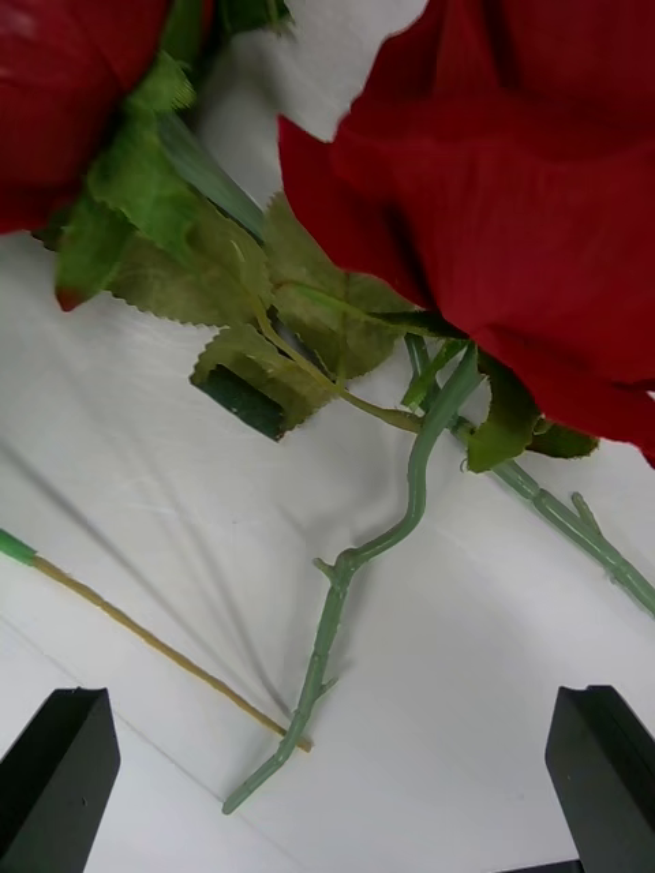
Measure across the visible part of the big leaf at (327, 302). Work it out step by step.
True span ≈ 3.3 cm
Edges: (266, 249), (388, 354)
Apparent span = √((388 − 266)² + (354 − 249)²) = 161 px
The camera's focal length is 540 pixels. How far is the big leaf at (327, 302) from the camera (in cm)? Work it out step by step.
Depth = focal length × true span ÷ apparent span = 540 × 3.3 ÷ 161 = 11.1 cm
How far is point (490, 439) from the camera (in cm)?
8.9
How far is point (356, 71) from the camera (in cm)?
10.5
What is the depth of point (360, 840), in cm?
24.0
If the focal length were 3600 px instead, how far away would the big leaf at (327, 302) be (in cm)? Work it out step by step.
Depth = focal length × true span ÷ apparent span = 3600 × 3.3 ÷ 161 = 73.8 cm
